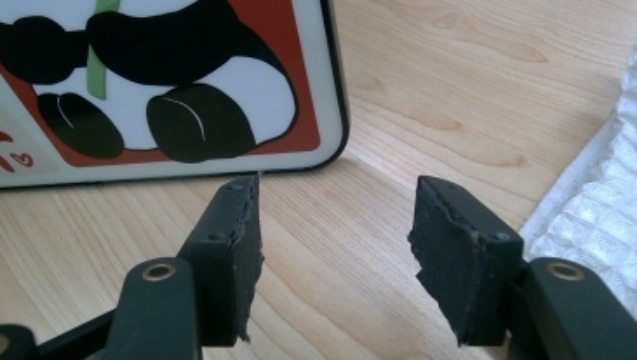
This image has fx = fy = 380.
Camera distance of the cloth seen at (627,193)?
137 millimeters
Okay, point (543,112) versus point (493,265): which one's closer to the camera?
point (493,265)
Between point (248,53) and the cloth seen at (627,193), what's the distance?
147 millimeters
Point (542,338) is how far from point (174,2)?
143 millimeters
